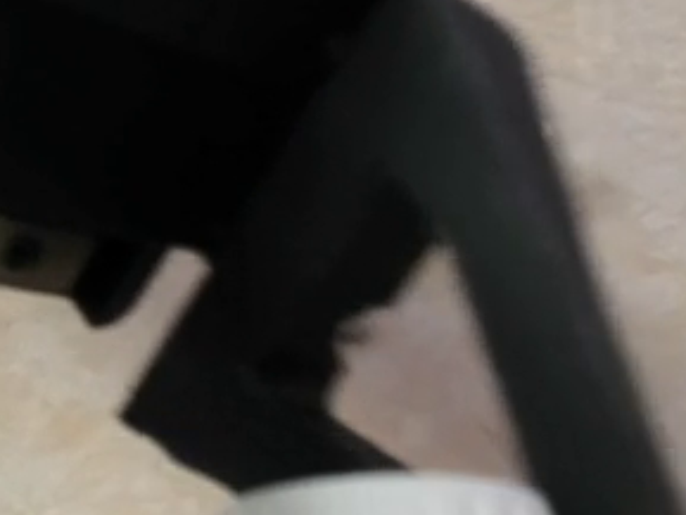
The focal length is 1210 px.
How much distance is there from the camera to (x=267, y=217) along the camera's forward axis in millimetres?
147

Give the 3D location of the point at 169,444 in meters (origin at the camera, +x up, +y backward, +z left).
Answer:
(-0.024, -0.151, 0.022)

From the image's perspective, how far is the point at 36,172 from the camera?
5.29 inches

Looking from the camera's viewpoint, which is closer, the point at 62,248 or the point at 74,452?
the point at 62,248

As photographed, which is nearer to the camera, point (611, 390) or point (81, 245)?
point (611, 390)

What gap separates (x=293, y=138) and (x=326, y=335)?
24mm

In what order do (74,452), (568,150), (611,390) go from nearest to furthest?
(611,390) → (74,452) → (568,150)

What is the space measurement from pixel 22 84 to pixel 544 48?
569 mm

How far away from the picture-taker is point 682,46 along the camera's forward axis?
654 millimetres

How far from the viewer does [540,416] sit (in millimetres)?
113

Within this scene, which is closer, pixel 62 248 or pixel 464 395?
pixel 62 248

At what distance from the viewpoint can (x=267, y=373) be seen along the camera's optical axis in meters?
0.146

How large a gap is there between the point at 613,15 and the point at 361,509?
64.5 cm

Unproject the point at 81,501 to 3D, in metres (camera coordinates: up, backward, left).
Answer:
(-0.088, -0.429, 0.094)

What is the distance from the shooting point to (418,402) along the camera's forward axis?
17.87 inches

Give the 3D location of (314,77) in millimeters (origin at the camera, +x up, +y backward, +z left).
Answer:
(21, -142, 3)

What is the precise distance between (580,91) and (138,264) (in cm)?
49.4

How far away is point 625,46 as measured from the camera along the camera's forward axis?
661 mm

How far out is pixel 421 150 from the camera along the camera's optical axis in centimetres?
13.0

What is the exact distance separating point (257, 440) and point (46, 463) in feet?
1.069

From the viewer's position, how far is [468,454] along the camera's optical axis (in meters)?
0.429

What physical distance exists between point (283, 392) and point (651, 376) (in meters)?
0.330

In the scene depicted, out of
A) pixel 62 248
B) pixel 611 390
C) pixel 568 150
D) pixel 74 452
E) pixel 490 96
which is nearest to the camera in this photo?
pixel 611 390
